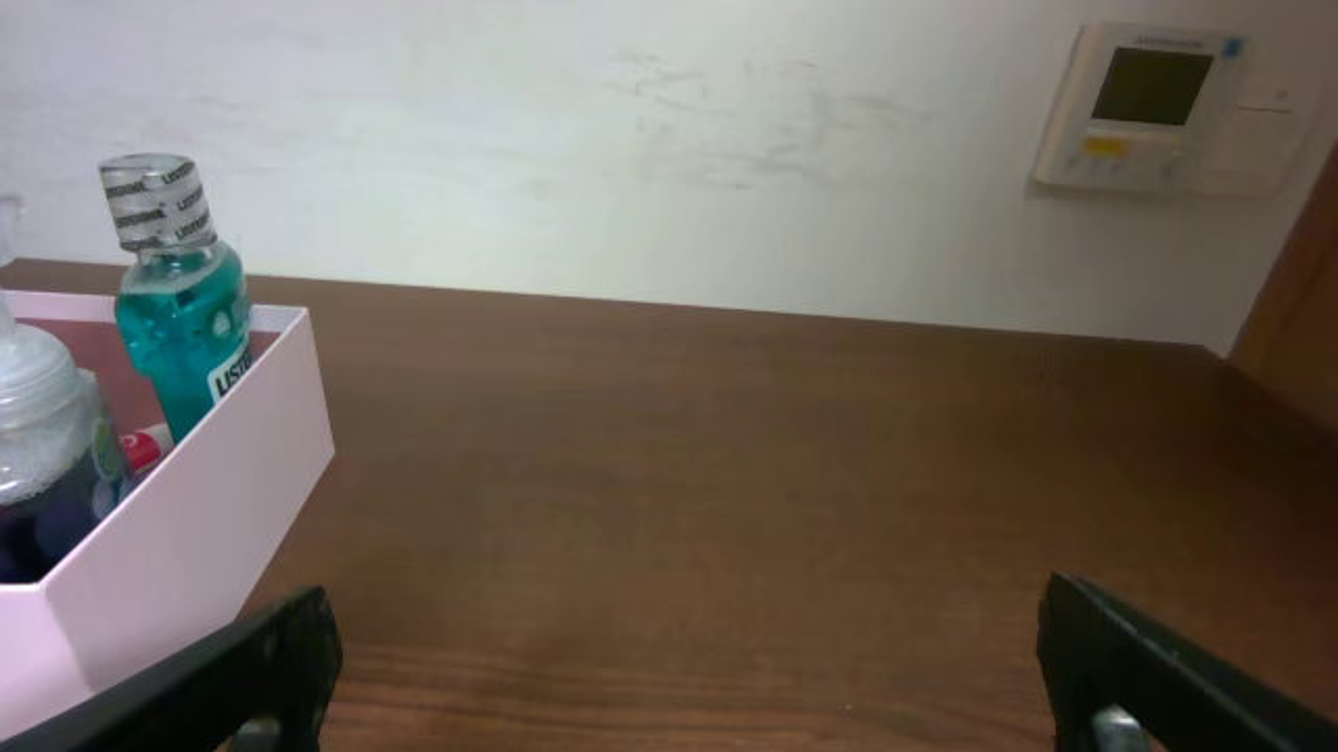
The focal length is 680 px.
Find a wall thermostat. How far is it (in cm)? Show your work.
Location: (1150, 82)
Opposite edges: (1057, 100), (1220, 117)
Size in pixels = sqrt((1220 - 1057)**2 + (117 - 100)**2) = 164 px
Physical size ~ 13.8 cm
Distance from the camera = focal length * physical size / size in pixels = 680 * 13.8 / 164 = 57.2 cm
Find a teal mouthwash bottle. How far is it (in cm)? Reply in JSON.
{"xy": [182, 303], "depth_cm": 26.6}
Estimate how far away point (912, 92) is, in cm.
54.5
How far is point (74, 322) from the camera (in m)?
0.339
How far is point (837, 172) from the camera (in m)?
0.575
